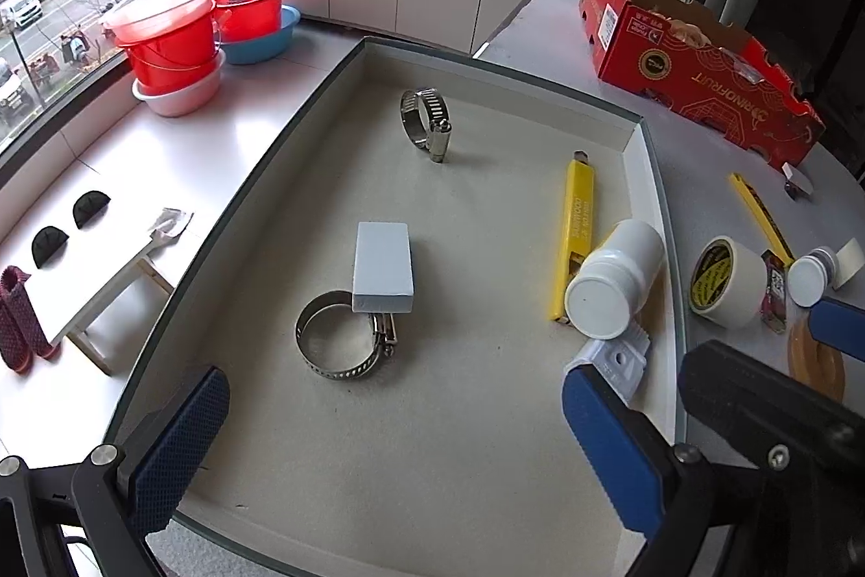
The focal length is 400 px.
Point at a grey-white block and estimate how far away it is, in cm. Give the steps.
Location: (381, 284)
Opposite edges: (354, 267), (411, 267)
Size in pixels = 411 - 354 = 57 px
True size ~ 2.3 cm
Depth = focal length * true size / size in pixels = 400 * 2.3 / 57 = 16.1 cm
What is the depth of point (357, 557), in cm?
11.6
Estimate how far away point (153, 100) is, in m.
1.02
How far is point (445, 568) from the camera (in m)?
0.12
